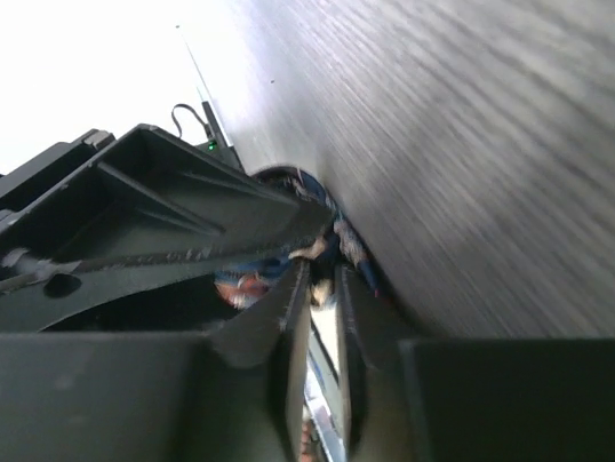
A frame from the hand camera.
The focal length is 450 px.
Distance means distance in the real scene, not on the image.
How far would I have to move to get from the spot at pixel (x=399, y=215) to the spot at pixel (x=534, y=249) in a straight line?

About 1.8in.

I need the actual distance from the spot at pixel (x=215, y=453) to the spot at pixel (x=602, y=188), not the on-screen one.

About 2.0in.

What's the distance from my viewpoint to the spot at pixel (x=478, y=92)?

About 2.4in.

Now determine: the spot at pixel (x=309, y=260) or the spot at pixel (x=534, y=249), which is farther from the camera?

The spot at pixel (x=309, y=260).

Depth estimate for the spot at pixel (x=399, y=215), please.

About 4.1in.

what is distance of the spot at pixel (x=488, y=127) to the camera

About 2.4in.

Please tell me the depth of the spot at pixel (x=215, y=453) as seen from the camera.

About 1.9in.

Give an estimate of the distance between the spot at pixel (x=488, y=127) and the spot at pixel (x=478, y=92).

About 0.2in.

